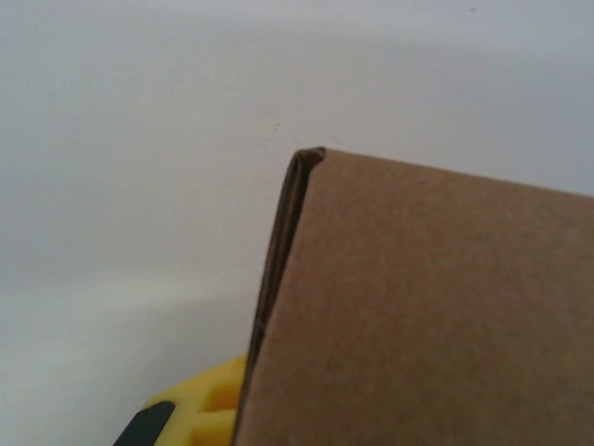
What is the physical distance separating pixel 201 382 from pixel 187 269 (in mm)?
115

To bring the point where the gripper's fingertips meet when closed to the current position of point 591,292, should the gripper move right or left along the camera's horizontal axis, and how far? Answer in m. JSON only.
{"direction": "right", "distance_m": 0.046}

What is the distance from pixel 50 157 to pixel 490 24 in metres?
0.305

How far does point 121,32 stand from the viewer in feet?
0.640

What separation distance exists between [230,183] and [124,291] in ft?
0.243

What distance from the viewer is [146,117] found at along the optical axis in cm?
18.9

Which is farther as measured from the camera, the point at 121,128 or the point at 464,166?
the point at 464,166

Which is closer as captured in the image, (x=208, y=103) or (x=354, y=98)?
(x=208, y=103)

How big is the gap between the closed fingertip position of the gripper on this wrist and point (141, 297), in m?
0.108

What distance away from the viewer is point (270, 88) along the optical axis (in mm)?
212

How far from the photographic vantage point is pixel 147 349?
0.168 metres

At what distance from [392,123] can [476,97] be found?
0.242ft

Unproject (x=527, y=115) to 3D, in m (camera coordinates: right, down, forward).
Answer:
(0.169, -0.078, 0.261)

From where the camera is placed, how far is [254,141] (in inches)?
7.97

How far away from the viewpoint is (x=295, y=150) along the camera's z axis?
20.8cm

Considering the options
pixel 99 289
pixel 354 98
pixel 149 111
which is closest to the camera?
pixel 99 289

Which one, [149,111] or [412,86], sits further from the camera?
[412,86]

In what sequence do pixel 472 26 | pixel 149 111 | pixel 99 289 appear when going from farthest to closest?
pixel 472 26 → pixel 149 111 → pixel 99 289

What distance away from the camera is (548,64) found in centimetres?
27.8

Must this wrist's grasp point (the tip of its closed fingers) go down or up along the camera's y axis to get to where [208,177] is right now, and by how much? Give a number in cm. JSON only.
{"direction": "up", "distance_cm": 5.9}

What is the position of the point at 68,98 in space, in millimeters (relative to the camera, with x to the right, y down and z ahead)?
(-113, -63, 181)

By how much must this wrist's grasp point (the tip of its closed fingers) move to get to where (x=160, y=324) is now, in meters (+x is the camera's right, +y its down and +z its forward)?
(-0.065, 0.013, 0.078)

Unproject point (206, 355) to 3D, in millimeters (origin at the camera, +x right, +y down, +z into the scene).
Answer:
(-42, 63, 174)

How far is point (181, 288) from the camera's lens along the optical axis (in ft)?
0.582

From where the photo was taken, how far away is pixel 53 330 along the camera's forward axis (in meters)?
0.160

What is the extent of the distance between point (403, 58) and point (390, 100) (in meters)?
0.035

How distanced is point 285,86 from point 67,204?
0.434 feet
